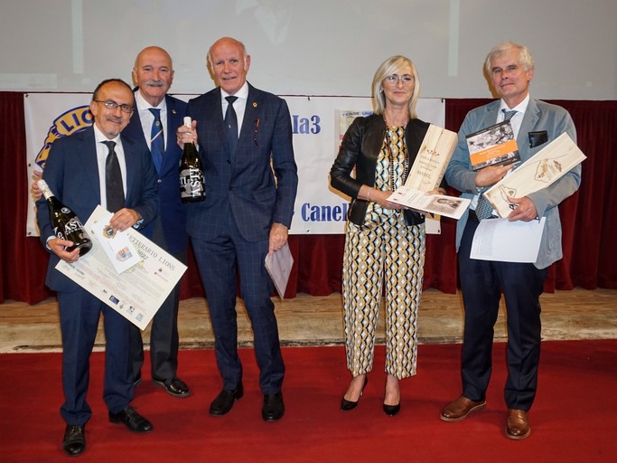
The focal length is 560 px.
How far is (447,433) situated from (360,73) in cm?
362

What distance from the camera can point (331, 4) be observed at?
5.19 metres

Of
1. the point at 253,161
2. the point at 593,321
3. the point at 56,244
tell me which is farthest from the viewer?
the point at 593,321

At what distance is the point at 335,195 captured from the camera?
5093 mm

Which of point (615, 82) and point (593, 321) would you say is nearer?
point (593, 321)

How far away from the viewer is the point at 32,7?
195 inches

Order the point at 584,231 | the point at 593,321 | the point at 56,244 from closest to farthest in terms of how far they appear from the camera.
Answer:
the point at 56,244, the point at 593,321, the point at 584,231

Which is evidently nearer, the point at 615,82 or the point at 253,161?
the point at 253,161

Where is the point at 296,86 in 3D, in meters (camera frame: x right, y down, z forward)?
(-0.11, -1.37, 5.29)

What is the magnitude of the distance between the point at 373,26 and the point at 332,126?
1.08 m

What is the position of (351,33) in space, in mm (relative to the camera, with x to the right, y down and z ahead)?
(406, -1854, 5247)

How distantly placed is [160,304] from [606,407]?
2345 mm

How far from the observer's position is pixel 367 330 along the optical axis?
285cm

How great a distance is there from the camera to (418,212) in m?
2.71

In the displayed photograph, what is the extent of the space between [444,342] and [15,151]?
3936 mm

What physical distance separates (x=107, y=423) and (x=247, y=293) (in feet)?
3.06

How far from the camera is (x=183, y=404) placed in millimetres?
3011

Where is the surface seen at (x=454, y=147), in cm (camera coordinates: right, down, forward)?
(71, -40, 271)

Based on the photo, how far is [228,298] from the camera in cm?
289

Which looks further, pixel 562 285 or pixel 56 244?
pixel 562 285

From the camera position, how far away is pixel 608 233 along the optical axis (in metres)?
5.68

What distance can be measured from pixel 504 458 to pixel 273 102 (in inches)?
76.8

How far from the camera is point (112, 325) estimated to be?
259 centimetres
